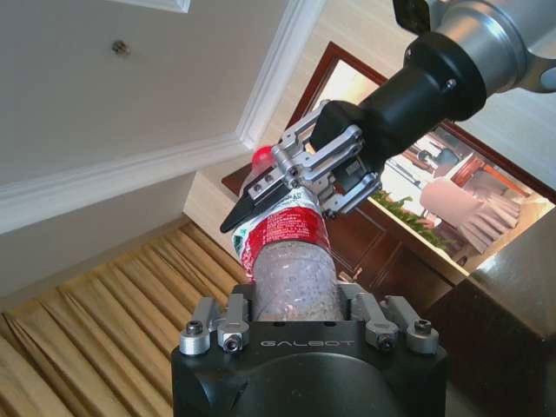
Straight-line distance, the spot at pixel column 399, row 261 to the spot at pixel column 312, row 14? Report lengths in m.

1.58 metres.

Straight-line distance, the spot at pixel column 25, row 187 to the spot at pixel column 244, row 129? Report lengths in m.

1.50 metres.

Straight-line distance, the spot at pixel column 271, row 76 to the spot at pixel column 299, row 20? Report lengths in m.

0.38 metres.

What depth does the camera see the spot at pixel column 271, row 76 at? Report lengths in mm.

2289 millimetres.

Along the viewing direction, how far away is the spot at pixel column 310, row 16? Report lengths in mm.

2022 millimetres.

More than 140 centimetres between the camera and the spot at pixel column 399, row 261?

Yes.

